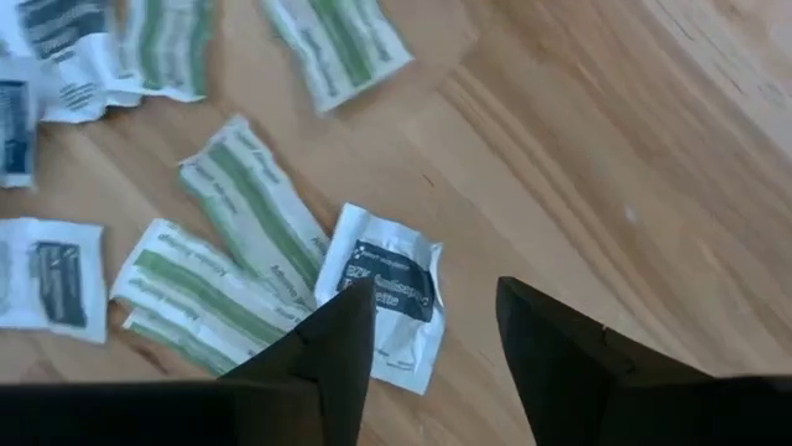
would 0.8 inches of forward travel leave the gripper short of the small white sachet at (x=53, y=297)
Yes.
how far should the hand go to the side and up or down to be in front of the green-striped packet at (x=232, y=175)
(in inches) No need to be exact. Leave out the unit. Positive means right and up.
[-3, +1]
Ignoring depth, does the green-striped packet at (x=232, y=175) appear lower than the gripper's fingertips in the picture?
No.
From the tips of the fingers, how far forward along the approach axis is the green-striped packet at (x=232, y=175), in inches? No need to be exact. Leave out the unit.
2
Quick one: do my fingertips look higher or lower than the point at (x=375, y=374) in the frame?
Higher.
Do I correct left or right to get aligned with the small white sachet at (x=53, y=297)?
left
